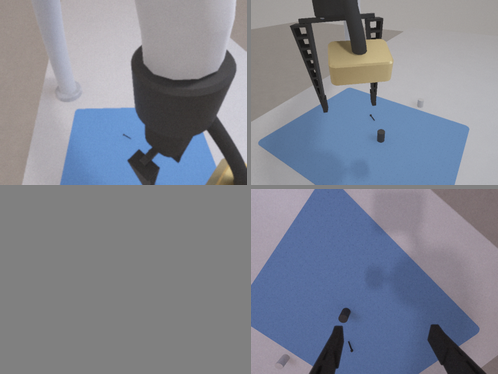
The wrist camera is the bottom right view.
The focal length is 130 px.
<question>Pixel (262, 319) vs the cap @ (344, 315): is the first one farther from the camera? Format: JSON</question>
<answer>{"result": true}</answer>
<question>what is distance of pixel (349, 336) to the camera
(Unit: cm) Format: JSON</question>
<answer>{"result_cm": 27.1}</answer>
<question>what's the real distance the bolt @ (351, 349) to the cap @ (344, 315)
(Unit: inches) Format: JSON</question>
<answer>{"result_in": 3.8}</answer>
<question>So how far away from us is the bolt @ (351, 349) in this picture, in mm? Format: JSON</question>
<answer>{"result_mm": 276}</answer>
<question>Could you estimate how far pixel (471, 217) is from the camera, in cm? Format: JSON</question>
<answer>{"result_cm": 74.0}</answer>
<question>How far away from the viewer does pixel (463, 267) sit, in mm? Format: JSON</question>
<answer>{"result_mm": 222}</answer>
